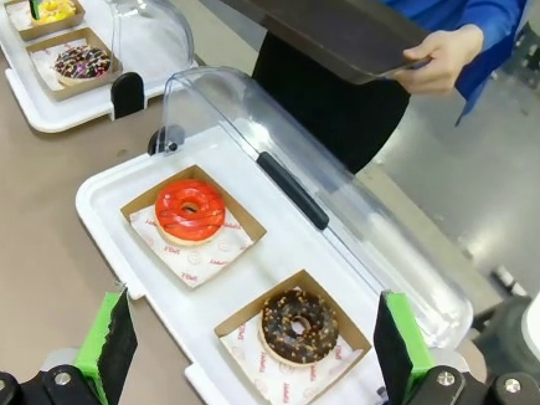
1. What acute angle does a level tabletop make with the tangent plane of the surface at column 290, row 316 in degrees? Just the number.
8
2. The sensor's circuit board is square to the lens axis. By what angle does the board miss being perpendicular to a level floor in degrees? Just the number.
51
